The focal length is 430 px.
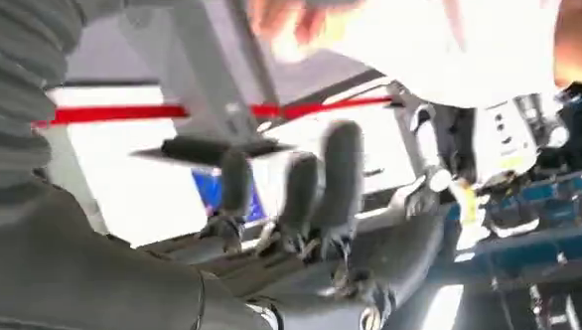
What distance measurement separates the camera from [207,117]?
136.4 centimetres

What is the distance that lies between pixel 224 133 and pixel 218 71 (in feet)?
0.727

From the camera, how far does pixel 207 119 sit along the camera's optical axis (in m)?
1.366

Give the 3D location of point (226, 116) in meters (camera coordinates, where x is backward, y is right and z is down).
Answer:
(-1.385, -0.195, -0.149)

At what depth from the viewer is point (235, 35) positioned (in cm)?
196.6

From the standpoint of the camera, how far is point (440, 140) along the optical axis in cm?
186.0

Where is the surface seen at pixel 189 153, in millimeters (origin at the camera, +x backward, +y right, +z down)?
(-1449, -325, -35)

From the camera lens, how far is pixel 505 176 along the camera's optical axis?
1.787 meters

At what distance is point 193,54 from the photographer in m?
1.369

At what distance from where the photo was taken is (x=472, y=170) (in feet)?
5.867

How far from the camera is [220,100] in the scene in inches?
54.69

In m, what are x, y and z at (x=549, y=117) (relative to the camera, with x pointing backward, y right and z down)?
(-1.830, 1.170, -0.217)

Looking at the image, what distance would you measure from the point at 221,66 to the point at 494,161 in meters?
1.164

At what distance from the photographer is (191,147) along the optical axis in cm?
144.2
